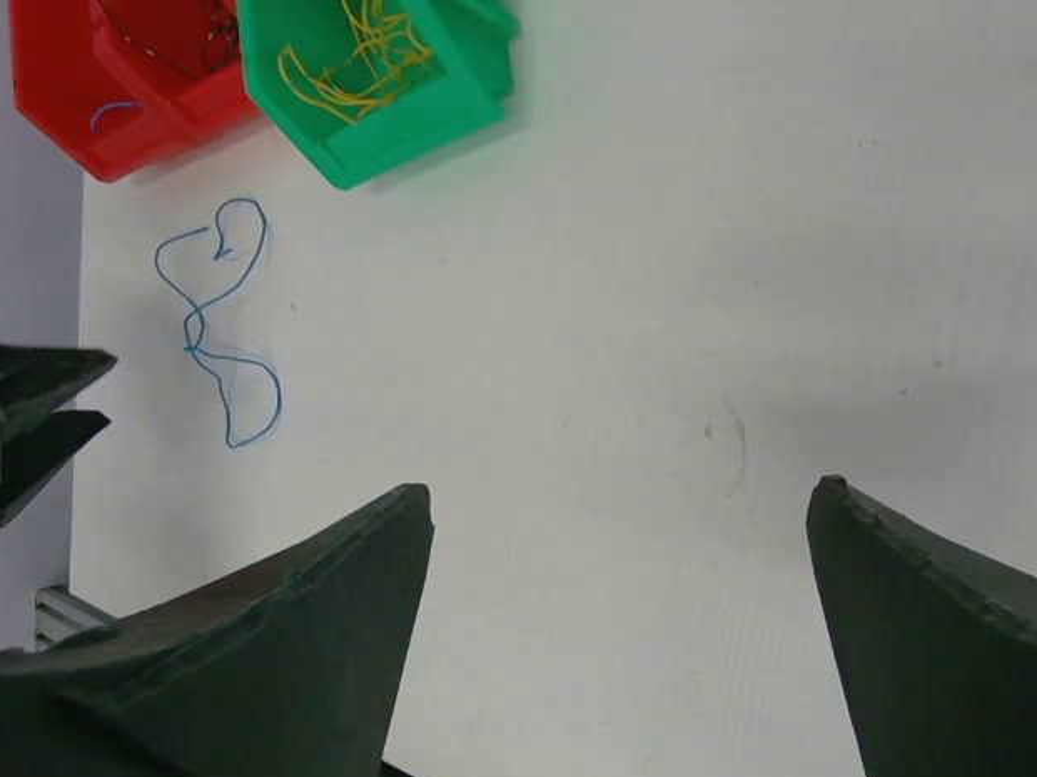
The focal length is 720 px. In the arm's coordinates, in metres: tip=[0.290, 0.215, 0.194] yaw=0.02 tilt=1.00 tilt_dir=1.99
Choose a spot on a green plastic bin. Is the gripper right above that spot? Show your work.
Green plastic bin: at (450, 104)
Going straight down, the gripper lands at: (826, 439)
Gap right in the picture ≈ -0.173 m
Gap up in the picture ≈ 0.161 m
Picture right, in the arm's axes = (cos(yaw), sin(yaw)) = (cos(0.02), sin(0.02)) = (1.000, 0.020)
Picture up, in the arm's axes = (-sin(yaw), cos(yaw)) = (-0.020, 1.000)
Move = gap right × picture right + gap up × picture up = -0.173 × (1.000, 0.020) + 0.161 × (-0.020, 1.000) = (-0.176, 0.158) m
Target = tip + move = (0.290, 0.215) + (-0.176, 0.158) = (0.114, 0.373) m
Length of the move = √((-0.176)² + 0.158²) = 0.237 m
Lined up (within 0.02 m)? 0.237 ≥ 0.02, so no
